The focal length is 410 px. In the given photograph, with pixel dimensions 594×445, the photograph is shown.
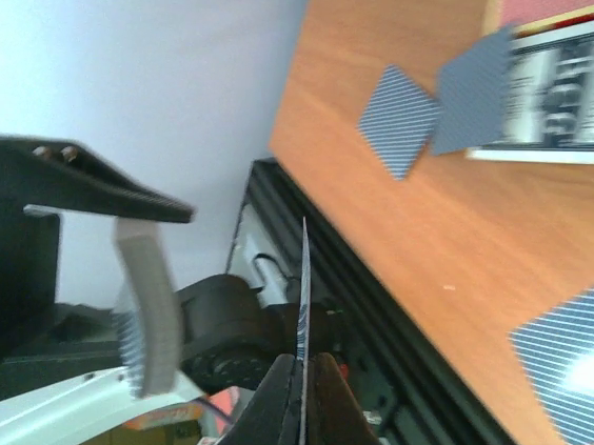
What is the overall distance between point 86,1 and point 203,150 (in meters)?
0.21

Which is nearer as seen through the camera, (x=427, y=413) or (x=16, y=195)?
(x=16, y=195)

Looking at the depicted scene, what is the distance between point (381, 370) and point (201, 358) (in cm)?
14.0

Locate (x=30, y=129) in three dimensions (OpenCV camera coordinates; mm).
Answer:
(-313, -108, 486)

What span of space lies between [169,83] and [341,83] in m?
0.23

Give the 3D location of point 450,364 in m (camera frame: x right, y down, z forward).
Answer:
(0.105, 0.098, 0.279)

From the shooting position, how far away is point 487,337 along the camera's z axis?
24.5 cm

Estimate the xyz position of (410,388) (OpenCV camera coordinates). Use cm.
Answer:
(8.5, 12.4, 30.3)

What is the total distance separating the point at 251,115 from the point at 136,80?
0.15 meters

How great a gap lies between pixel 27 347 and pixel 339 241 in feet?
0.92

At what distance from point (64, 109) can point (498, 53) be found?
46.7 centimetres

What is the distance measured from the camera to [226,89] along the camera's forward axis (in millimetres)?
544

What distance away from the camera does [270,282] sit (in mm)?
525

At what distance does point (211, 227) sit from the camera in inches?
25.71

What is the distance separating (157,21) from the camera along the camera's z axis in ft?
1.55

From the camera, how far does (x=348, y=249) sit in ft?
1.29

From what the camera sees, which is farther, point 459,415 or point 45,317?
point 459,415

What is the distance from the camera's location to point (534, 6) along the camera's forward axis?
0.21 metres

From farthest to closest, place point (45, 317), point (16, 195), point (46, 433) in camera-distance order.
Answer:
point (46, 433)
point (45, 317)
point (16, 195)

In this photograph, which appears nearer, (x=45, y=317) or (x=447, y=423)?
(x=45, y=317)

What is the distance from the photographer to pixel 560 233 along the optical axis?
210 millimetres

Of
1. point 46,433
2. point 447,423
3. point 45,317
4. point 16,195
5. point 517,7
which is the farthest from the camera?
point 46,433

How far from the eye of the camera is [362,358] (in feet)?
1.12
